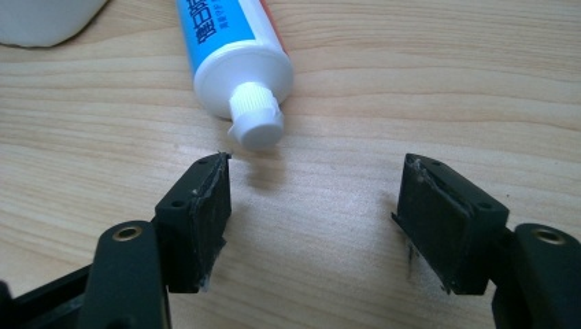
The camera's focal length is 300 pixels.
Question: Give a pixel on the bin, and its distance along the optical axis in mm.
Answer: The camera can't see the bin from here.

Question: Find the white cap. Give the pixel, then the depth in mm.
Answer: (254, 119), 94 mm

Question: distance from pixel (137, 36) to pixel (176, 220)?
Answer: Approx. 135 mm

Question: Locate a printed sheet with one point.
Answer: I can't spot any printed sheet.

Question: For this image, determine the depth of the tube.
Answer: Approx. 96 mm

